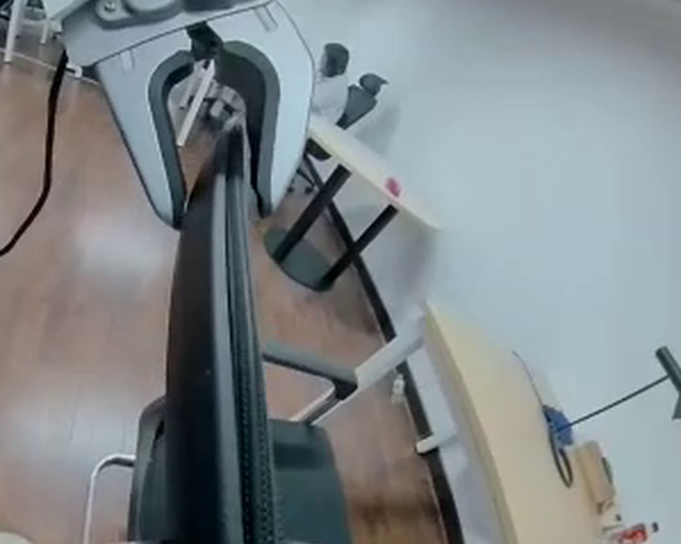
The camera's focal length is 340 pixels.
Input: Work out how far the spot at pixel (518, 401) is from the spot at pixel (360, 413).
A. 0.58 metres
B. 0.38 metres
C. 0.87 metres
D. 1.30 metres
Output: C
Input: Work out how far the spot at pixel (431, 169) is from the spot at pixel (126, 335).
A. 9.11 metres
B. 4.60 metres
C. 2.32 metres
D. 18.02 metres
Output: C
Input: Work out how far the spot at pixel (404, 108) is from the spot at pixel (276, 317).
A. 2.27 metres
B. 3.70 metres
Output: A
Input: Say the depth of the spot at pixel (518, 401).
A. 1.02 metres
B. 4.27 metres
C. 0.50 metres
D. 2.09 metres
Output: A
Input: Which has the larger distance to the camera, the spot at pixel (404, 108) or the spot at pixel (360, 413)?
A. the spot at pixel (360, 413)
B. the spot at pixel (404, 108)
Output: B
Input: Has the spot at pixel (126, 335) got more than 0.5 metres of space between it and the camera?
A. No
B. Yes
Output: B
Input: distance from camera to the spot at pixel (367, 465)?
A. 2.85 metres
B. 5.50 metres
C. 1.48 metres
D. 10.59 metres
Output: C
